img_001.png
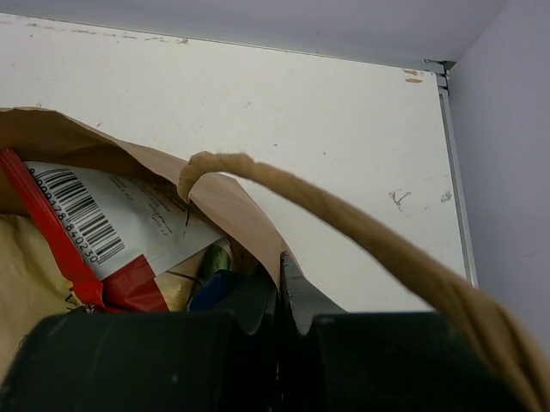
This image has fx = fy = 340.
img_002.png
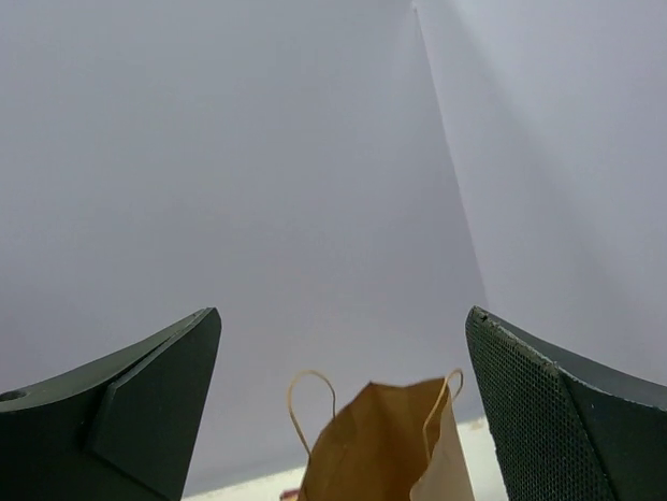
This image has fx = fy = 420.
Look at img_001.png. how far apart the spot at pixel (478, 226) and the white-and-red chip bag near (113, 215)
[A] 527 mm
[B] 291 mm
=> A
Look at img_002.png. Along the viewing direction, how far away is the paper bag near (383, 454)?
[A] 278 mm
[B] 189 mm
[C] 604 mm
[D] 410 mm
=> C
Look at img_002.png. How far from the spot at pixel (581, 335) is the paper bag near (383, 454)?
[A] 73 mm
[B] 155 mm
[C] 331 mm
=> C
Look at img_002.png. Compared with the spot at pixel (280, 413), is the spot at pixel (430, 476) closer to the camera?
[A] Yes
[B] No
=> A
